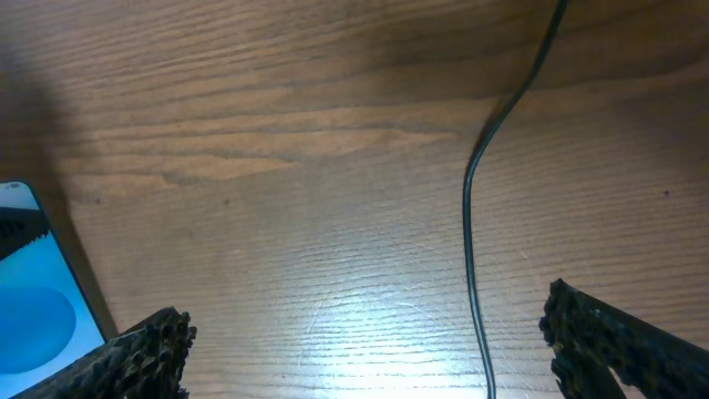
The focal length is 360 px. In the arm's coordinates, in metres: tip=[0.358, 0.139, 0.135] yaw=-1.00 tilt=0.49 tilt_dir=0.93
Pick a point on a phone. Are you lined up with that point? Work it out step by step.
Phone: pixel (50, 330)
Spot straight below the gripper: (393, 257)
Offset right in the picture ≈ -0.238 m
Offset up in the picture ≈ -0.055 m
Picture right, in the arm's axes = (cos(yaw), sin(yaw)) = (cos(-1.00), sin(-1.00)) = (0.540, -0.841)
Picture up, in the arm's axes = (-sin(yaw), cos(yaw)) = (0.841, 0.540)
Move = offset right × picture right + offset up × picture up = -0.238 × (0.540, -0.841) + (-0.055) × (0.841, 0.540) = (-0.175, 0.170) m
Goal = tip + move = (0.358, 0.139) + (-0.175, 0.170) = (0.183, 0.309) m
Length of the move = √((-0.175)² + 0.170²) = 0.244 m
Lined up (within 0.02 m)? 0.244 ≥ 0.02, so no
